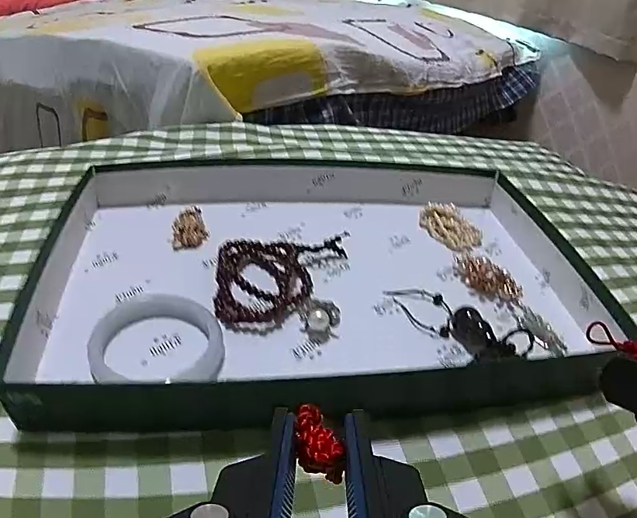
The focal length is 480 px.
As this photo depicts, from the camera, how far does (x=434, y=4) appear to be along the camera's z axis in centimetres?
160.2

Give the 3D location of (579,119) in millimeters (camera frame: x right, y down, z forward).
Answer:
(953, -535, 1518)

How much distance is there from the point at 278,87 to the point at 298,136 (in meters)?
0.11

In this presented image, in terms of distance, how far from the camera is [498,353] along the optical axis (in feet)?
0.77

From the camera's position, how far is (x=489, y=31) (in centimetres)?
154.5

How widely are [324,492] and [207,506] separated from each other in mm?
115

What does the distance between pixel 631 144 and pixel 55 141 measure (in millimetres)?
1747

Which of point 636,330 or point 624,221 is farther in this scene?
point 624,221

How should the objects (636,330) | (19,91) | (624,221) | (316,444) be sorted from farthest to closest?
(19,91) > (624,221) > (636,330) > (316,444)

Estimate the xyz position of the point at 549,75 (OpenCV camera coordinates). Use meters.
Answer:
(0.840, -0.692, 1.520)

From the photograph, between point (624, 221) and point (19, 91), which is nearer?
point (624, 221)

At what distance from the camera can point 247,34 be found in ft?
2.22

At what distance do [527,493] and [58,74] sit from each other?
2.725 ft

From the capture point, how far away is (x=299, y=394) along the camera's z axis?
18.7cm

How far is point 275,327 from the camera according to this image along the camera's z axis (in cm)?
25.4

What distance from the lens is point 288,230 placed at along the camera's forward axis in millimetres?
334

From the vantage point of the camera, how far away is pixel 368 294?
11.17 inches

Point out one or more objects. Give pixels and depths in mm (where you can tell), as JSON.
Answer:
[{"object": "red knotted cord charm", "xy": [319, 451]}, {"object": "dark green tray", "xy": [197, 398], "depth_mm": 179}, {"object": "bed", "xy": [205, 47], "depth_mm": 553}, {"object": "white bangle", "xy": [156, 338]}, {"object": "pearl ring", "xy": [319, 319]}]
